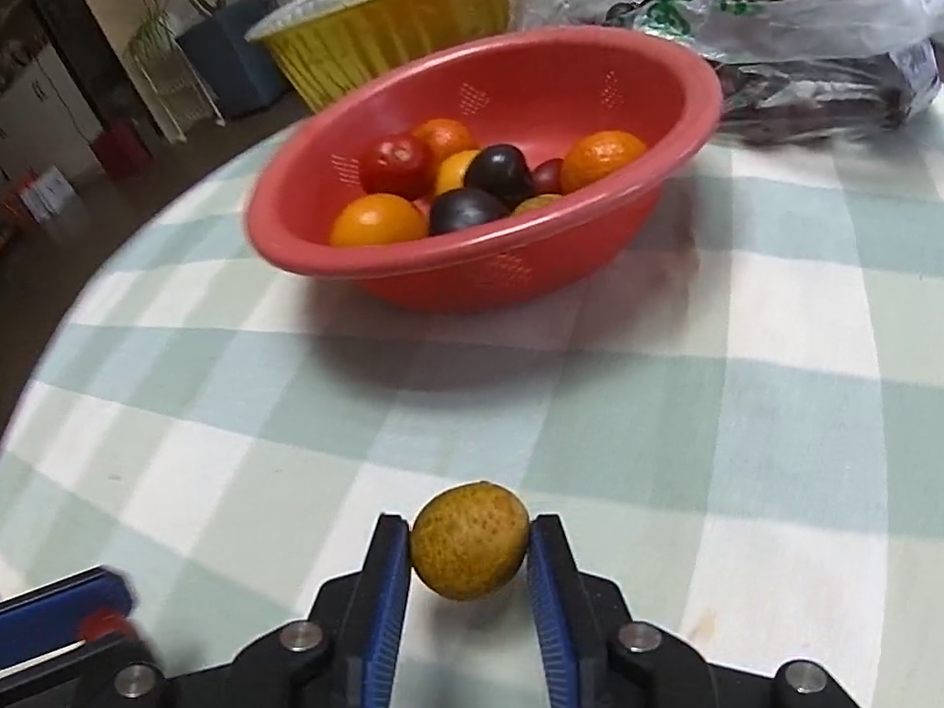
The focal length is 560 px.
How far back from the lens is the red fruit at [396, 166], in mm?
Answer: 207
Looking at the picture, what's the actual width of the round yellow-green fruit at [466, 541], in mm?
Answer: 25
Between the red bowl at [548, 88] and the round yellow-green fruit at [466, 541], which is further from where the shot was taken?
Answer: red bowl
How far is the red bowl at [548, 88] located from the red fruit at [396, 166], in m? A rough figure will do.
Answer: 0.11
